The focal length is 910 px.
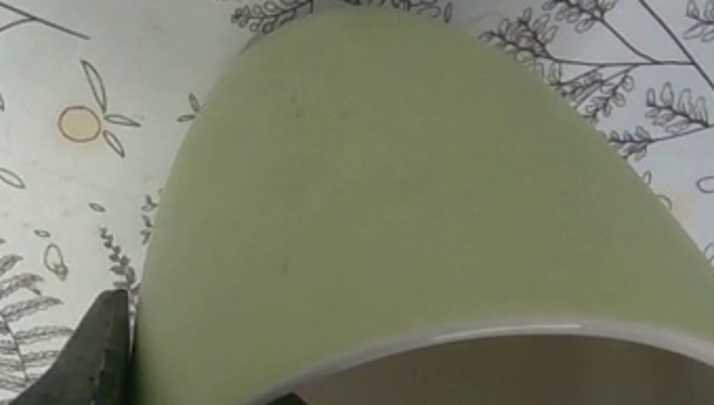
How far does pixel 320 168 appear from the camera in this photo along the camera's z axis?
11.7cm

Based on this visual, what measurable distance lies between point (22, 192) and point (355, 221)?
10.3cm

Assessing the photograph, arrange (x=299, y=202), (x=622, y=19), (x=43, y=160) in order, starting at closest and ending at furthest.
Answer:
(x=299, y=202) < (x=43, y=160) < (x=622, y=19)

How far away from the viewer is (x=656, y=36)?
0.672 ft

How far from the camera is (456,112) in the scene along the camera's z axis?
0.13m

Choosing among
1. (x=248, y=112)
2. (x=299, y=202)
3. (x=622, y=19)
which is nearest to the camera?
(x=299, y=202)

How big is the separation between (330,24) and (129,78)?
4.1cm

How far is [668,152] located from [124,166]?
4.82 inches

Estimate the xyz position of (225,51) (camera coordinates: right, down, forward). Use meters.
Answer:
(-0.026, -0.030, 0.179)

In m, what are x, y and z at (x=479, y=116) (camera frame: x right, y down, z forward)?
(0.015, -0.011, 0.126)

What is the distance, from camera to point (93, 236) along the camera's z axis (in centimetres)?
19.1

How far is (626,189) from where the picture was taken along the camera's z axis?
0.396 ft

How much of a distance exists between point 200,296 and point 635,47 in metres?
0.13

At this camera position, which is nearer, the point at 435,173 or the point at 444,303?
the point at 444,303

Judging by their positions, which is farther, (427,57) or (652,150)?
(652,150)

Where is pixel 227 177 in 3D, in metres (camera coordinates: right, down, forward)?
(-0.018, -0.004, 0.127)

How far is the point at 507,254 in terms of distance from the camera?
3.92 inches

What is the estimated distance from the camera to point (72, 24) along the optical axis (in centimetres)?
16.7

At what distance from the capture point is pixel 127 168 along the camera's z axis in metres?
0.19

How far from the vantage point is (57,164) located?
0.18m

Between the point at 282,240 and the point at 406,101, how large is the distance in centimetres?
3.3

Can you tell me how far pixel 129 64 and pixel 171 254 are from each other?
0.211 feet

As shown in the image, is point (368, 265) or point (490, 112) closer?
point (368, 265)
